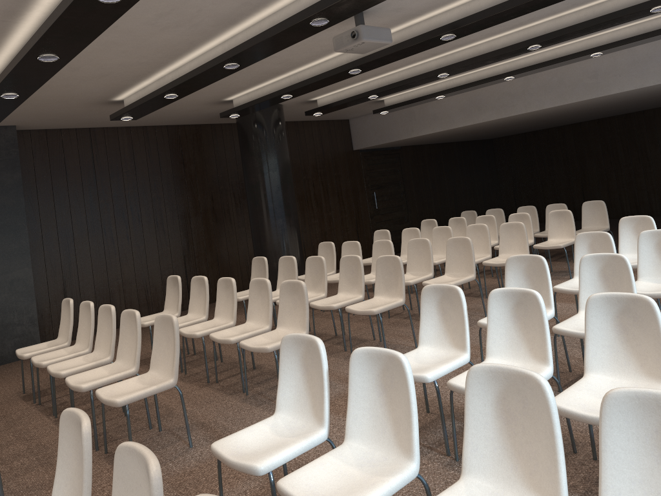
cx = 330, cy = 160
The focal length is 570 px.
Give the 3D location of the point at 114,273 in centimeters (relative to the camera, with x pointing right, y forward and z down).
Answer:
(-337, 883, 176)

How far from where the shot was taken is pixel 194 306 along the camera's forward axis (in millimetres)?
6429

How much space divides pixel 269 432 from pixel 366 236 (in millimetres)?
9602

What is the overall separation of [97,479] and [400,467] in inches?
94.2

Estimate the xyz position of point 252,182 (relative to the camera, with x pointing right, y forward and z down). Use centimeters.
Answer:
(-123, 896, 35)

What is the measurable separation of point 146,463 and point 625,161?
1394 centimetres

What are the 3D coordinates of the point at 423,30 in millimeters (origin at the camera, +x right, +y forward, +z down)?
(910, 5520, -1273)

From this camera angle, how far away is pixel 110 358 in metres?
4.92

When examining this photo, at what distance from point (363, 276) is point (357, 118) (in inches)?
260

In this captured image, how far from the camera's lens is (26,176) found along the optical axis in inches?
323

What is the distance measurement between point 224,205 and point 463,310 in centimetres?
711

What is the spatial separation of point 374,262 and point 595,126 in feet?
29.3

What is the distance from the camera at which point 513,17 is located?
4.99m

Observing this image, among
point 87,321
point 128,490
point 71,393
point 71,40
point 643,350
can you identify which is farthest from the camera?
point 87,321

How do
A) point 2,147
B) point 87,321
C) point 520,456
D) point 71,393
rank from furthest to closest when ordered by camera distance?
1. point 2,147
2. point 87,321
3. point 71,393
4. point 520,456

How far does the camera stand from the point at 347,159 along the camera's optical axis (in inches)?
487

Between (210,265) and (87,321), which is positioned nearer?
(87,321)

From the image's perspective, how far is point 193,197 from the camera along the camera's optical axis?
9876 mm

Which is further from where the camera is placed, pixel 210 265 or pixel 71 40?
pixel 210 265

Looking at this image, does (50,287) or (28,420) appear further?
(50,287)

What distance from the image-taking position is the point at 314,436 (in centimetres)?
275

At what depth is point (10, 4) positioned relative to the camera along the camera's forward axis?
374 centimetres

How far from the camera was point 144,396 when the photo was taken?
383 cm
